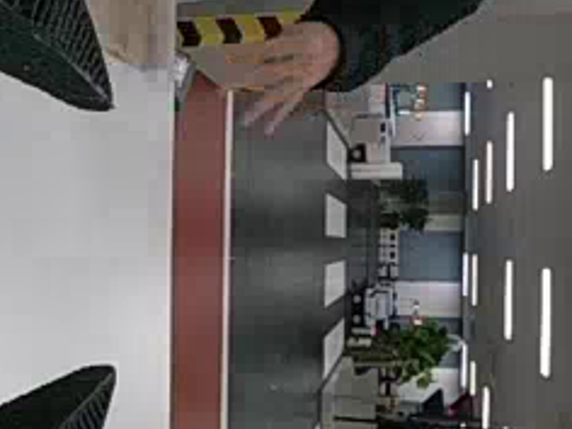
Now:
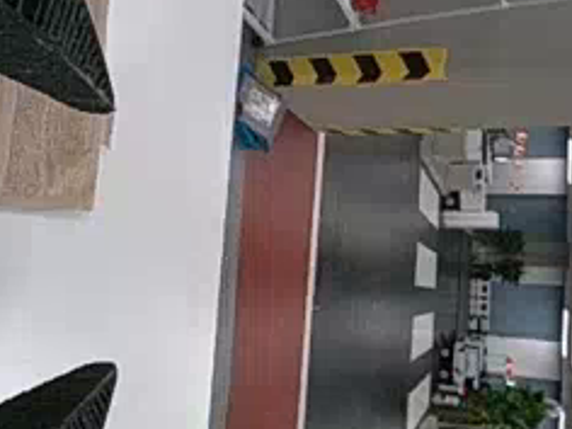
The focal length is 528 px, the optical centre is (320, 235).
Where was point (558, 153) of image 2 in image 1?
[456, 106]
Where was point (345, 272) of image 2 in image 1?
[257, 226]
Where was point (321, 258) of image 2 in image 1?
[234, 214]
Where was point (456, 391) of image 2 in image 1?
[369, 333]
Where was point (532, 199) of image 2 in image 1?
[433, 151]
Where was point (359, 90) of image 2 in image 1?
[264, 49]
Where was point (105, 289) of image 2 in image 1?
[105, 210]
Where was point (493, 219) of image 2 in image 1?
[397, 170]
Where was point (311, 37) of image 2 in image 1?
out of view
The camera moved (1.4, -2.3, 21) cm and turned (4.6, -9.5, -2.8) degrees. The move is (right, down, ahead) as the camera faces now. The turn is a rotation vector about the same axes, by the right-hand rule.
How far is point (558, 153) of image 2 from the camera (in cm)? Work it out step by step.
Match in image 1: (456, 106)
Lens distortion: small
Without the rotation = (456, 106) rotated by (-4.6, 9.5, 2.8) degrees = (557, 153)
Parallax in x = 557 − 558 = -1 px, too small to triangulate
Estimated depth ≈ 1315.3 cm
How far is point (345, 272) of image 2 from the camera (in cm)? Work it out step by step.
Match in image 1: (257, 226)
Lens distortion: small
Without the rotation = (257, 226) rotated by (-4.6, 9.5, 2.8) degrees = (344, 268)
Parallax in y = 268 − 272 = -4 px, too small to triangulate
Estimated depth ≈ 373.1 cm
